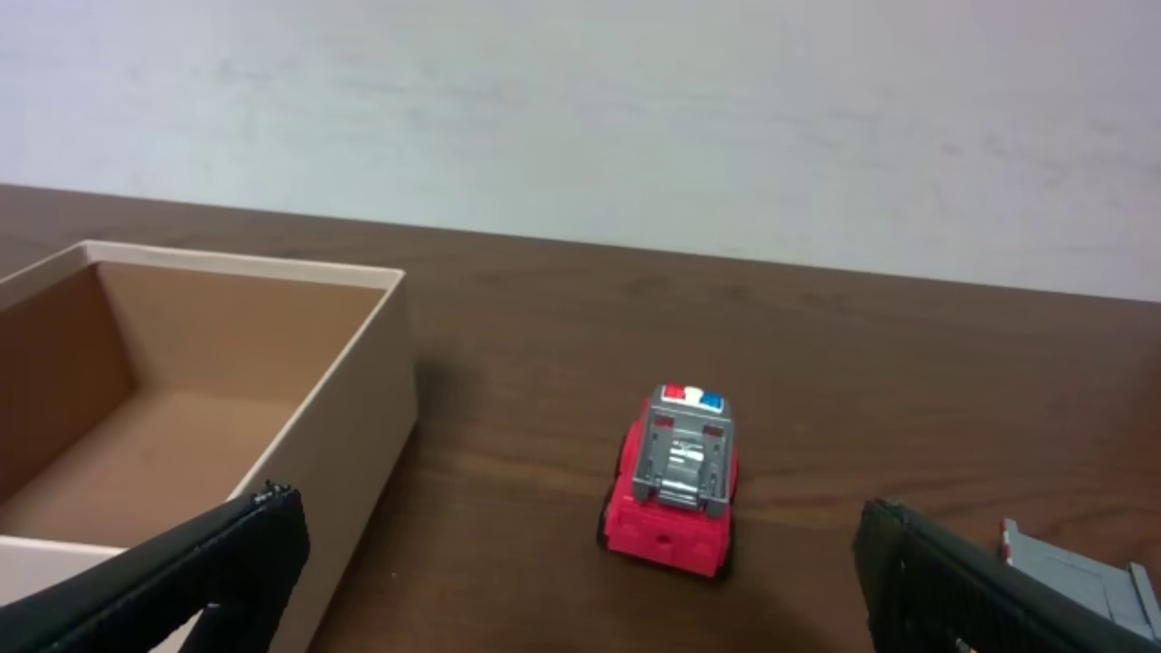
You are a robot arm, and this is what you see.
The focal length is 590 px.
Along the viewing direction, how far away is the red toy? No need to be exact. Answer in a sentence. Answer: In camera coordinates, the red toy has a depth of 246 mm.
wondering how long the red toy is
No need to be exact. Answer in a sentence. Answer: A ruler laid along the red toy would read about 82 mm.
